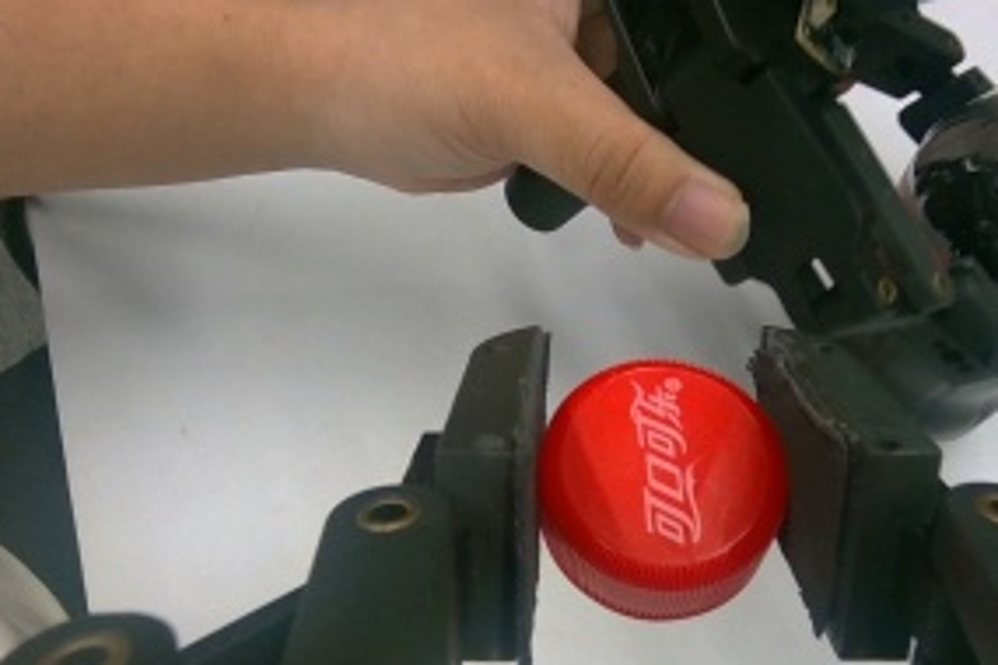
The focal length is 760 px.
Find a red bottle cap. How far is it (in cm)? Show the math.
Location: (667, 491)
Endpoints: (663, 362), (663, 617)
Size in the image = 617 - 362 = 255 px
Actual size ~ 2.8 cm
Distance = focal length * actual size / size in the image = 760 * 2.8 / 255 = 8.3 cm
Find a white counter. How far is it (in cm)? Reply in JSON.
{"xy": [278, 362], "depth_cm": 26.8}
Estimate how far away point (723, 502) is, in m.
0.082
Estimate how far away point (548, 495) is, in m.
0.085
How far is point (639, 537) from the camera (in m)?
0.080
